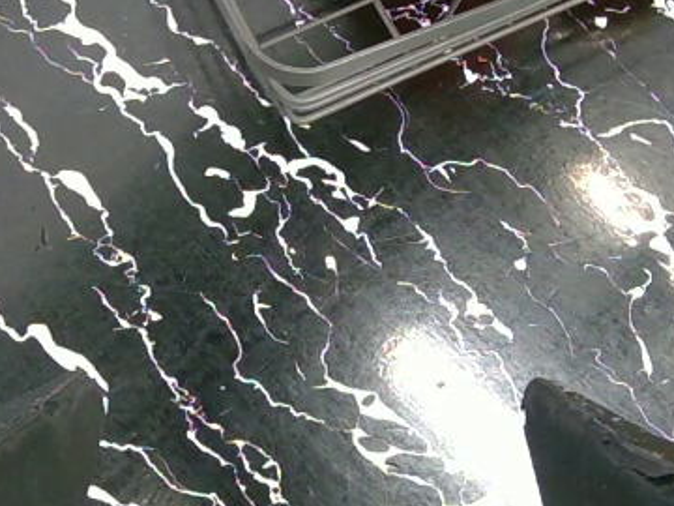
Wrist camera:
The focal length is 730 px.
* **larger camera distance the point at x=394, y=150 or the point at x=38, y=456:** The point at x=394, y=150.
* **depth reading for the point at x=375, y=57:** 13.4 inches.
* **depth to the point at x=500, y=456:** 4.9 inches.
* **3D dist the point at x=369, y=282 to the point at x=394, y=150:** 2.6 inches.
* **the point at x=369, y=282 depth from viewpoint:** 13.4 inches.
